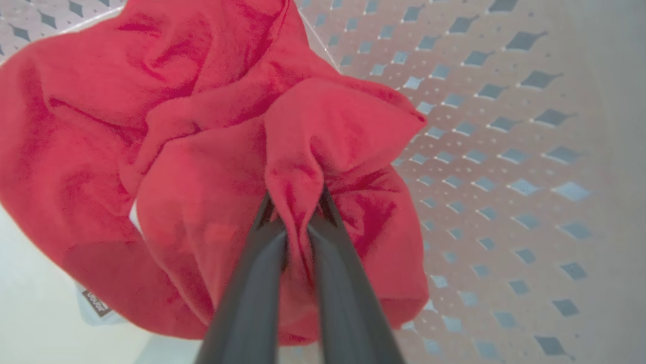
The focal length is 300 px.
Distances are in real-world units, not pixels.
The estimated distance from the point at column 38, row 299 to the point at column 61, row 345 is 27 mm.
The distance of the point at column 61, row 355 from the point at column 54, row 354 is about 4 mm.
In the real scene, the point at column 14, row 259 and the point at column 32, row 306 are separated by 26 mm, point to point.
The point at column 61, row 345 has a depth from the camera of 146 mm.
Seen from the camera, the point at column 61, row 355 lies at a depth of 147 mm.
The range from the camera to the point at column 14, row 259 is 139 mm.
